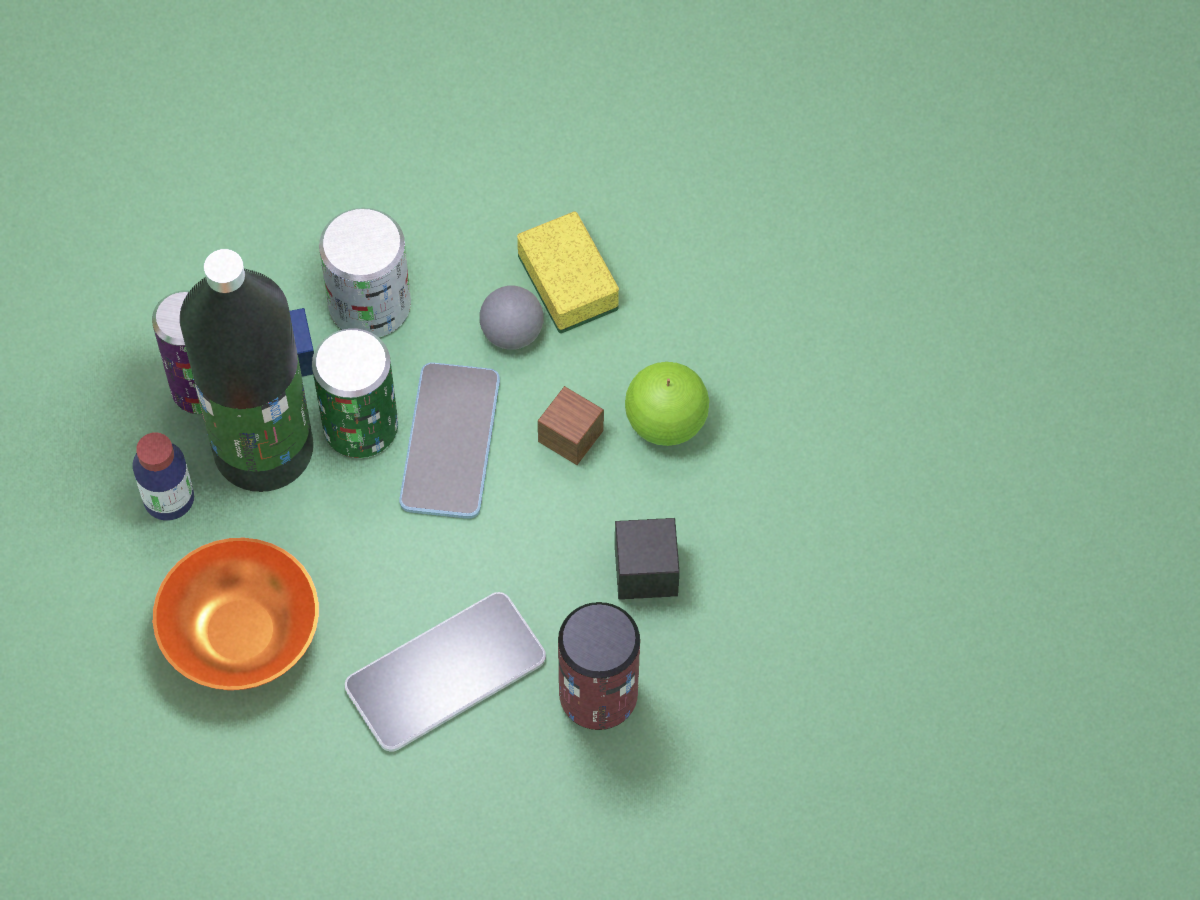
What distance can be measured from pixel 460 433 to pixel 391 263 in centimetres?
16.2

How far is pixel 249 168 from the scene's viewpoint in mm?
2648

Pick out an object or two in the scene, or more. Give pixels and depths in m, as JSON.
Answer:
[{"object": "cube", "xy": [646, 558], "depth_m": 2.416}, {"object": "block", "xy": [570, 425], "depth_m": 2.483}]

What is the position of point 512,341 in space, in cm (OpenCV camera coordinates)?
(-7.7, -9.5, 252.8)

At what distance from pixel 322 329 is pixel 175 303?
7.13 inches

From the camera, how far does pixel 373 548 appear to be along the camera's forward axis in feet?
8.12

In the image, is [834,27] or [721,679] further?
[834,27]

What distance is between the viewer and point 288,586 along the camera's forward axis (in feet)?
8.01

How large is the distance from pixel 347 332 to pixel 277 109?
340mm

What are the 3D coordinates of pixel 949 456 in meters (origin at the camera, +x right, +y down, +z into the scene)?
(0.306, 0.006, 2.518)

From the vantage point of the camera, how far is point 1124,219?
2628 mm

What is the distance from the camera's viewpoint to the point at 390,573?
246.5 cm

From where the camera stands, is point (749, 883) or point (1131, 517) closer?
point (749, 883)

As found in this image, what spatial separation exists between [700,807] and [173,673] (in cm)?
45.7

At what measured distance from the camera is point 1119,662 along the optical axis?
7.976 feet

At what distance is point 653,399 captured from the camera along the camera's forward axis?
2469 millimetres

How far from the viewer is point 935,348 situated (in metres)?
2.57
